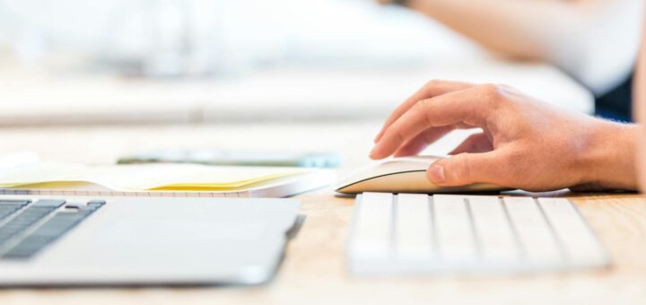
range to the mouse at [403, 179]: 71.3 centimetres.
